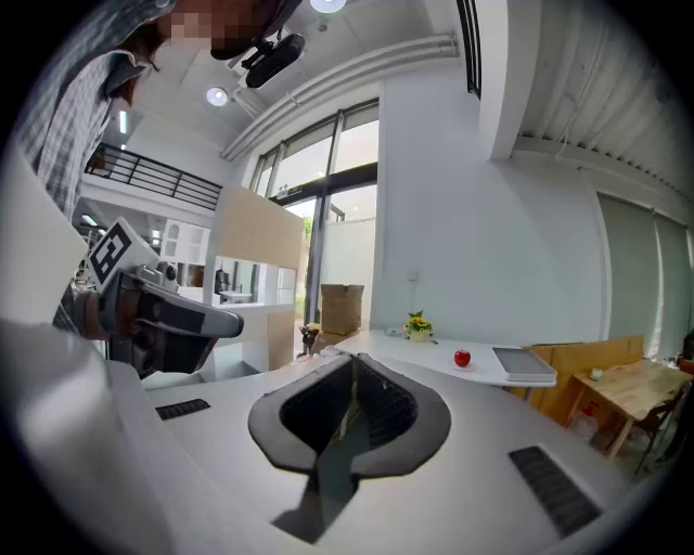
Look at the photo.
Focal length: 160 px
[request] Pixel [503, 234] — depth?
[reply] 3.4 ft.
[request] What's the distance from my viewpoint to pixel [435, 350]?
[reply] 3.0 ft.
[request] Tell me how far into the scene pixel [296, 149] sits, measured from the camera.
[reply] 10.2 ft.
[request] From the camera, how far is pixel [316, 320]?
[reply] 7.5 ft.
